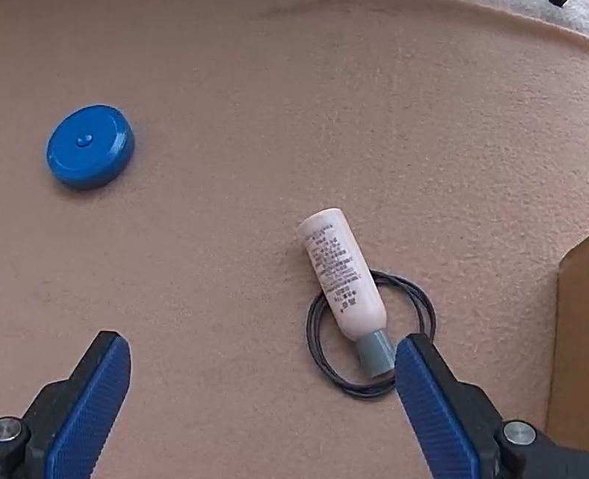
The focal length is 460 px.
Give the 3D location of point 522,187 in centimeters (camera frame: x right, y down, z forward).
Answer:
(11.9, -2.6, 21.6)

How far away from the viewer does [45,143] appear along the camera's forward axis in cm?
23.7

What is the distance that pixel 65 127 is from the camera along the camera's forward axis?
225mm

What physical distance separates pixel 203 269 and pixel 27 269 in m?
0.095

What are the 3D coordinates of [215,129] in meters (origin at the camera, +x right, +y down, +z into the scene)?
(-0.041, -0.058, 0.235)

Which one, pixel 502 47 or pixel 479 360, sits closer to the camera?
pixel 479 360

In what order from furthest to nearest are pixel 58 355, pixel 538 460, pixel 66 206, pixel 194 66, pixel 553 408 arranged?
pixel 194 66
pixel 66 206
pixel 58 355
pixel 553 408
pixel 538 460

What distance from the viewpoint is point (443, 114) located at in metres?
0.235

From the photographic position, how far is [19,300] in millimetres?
200

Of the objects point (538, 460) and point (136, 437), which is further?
point (136, 437)

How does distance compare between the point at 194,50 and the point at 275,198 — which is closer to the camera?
the point at 275,198

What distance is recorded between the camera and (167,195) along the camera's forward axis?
220 millimetres

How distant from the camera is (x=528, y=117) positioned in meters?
0.233

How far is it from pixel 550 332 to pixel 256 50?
0.732 feet

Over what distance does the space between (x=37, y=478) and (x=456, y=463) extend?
74 mm

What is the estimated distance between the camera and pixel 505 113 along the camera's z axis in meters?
0.235

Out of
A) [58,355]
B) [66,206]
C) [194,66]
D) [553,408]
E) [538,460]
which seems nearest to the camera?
[538,460]

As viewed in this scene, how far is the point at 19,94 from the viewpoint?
0.835 ft

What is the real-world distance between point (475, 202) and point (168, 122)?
0.167 metres

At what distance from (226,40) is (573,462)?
0.892 ft

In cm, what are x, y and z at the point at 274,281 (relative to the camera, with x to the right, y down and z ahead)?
(-0.9, 1.9, 20.2)

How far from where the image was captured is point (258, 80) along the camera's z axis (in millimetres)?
247

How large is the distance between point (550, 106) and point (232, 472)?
258 mm
